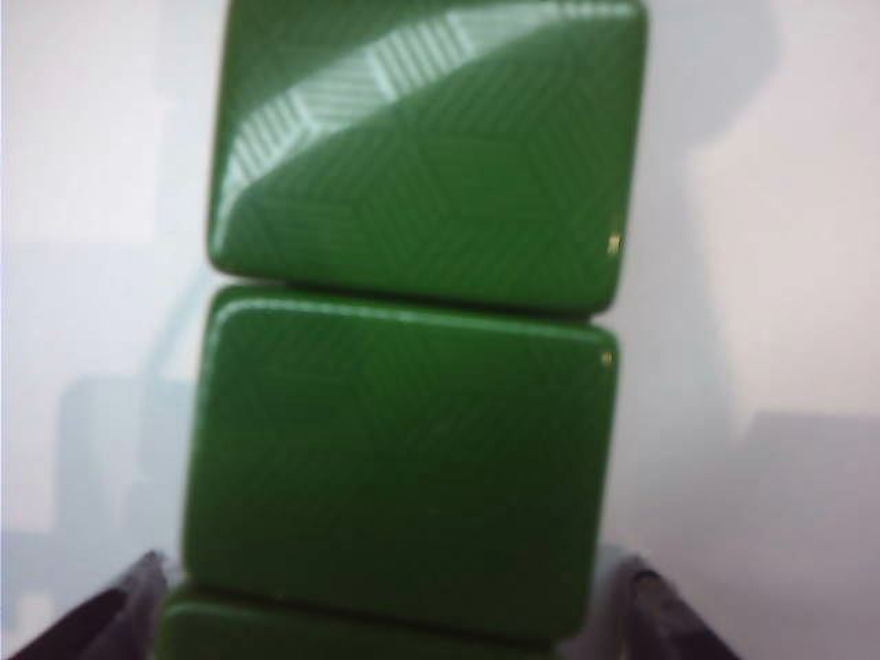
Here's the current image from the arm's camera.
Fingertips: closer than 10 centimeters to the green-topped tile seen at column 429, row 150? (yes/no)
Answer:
yes
